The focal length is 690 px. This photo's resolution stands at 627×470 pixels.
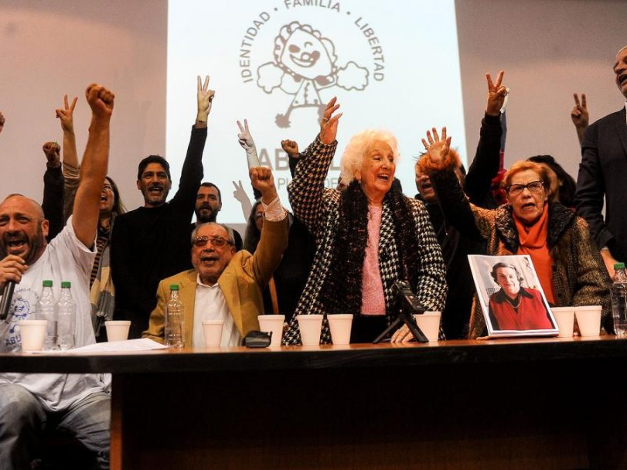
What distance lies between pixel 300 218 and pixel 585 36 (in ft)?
12.0

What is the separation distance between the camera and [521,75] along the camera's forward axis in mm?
5113

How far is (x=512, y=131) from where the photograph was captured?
16.6ft

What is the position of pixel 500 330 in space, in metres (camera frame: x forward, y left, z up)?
(2.02, -0.54, -0.27)

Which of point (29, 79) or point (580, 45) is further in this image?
point (580, 45)

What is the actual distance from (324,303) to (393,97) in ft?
8.33

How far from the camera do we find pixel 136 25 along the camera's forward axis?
457 centimetres

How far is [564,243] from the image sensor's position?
2587 mm

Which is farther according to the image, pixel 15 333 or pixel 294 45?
pixel 294 45

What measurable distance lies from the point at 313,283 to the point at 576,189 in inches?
53.3

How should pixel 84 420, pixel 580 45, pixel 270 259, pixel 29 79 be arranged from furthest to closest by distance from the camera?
pixel 580 45
pixel 29 79
pixel 270 259
pixel 84 420

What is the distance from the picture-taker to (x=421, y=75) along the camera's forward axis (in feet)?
15.7

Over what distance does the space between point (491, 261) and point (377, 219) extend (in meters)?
0.57

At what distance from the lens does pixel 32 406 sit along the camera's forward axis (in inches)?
86.9

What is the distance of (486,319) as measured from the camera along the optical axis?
6.67 ft

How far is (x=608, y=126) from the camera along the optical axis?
119 inches

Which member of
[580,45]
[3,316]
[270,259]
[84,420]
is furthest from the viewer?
[580,45]

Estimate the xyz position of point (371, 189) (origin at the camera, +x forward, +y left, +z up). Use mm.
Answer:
(2691, -223, 175)

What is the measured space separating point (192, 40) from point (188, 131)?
65 centimetres

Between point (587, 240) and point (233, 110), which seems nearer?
point (587, 240)

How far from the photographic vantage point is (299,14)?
4750 mm

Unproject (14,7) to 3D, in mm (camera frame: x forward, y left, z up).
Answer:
(4444, 1948, 1483)

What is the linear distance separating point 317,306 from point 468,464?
0.78m
